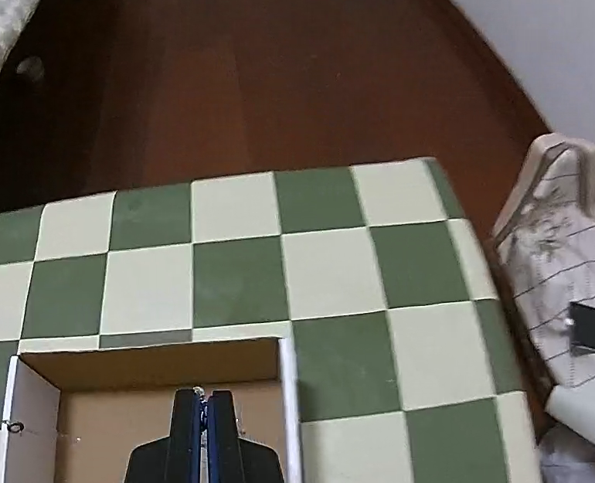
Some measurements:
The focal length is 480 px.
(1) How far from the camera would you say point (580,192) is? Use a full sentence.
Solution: Relative to the camera, point (580,192) sits at a depth of 70.4 centimetres.
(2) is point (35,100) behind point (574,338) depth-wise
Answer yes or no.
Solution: yes
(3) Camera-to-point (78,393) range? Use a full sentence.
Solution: From where the picture was taken, point (78,393) is about 31.1 centimetres away.
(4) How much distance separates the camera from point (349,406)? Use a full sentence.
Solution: From the viewpoint of this photo, point (349,406) is 31.8 centimetres away.
